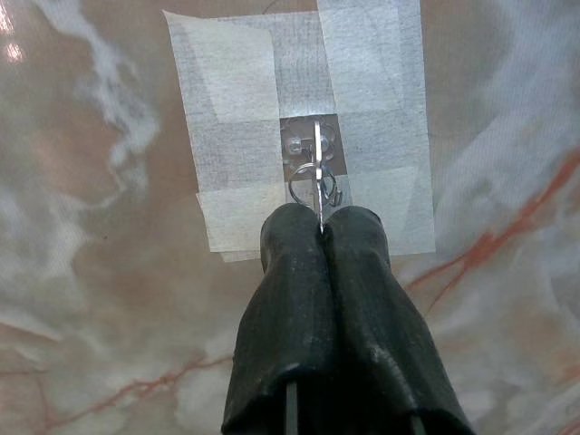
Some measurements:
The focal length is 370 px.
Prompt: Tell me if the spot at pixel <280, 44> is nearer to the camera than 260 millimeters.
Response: yes

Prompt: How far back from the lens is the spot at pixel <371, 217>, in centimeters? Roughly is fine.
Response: approximately 11 centimeters

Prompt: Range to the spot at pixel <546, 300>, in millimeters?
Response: approximately 184 millimeters

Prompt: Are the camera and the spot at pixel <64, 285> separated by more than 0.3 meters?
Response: no

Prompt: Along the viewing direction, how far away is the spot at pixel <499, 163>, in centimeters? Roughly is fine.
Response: approximately 15 centimeters

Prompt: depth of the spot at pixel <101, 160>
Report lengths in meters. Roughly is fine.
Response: approximately 0.13 meters

